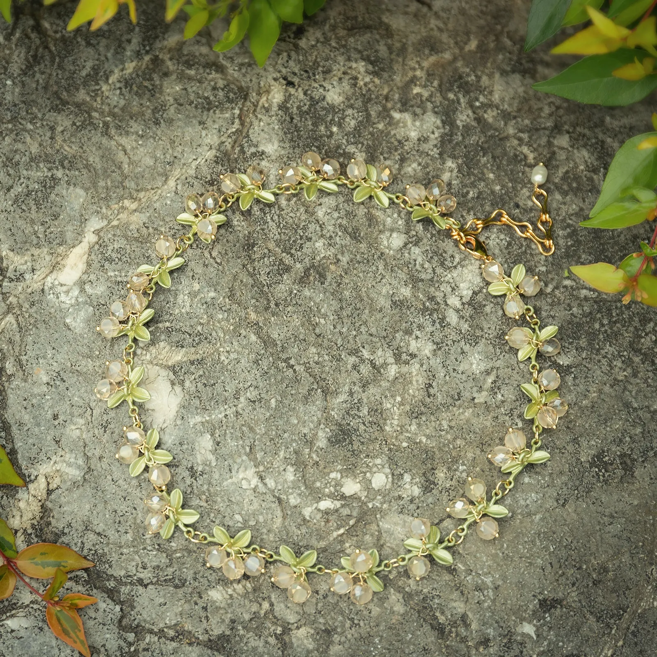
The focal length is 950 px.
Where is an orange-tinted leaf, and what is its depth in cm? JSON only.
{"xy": [49, 560], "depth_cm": 30.2}
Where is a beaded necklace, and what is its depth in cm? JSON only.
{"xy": [420, 529], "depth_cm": 31.4}
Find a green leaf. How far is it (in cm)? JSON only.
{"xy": [602, 276], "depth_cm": 27.4}
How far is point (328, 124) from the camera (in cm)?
33.6
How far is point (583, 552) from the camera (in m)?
0.314
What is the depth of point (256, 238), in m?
0.332
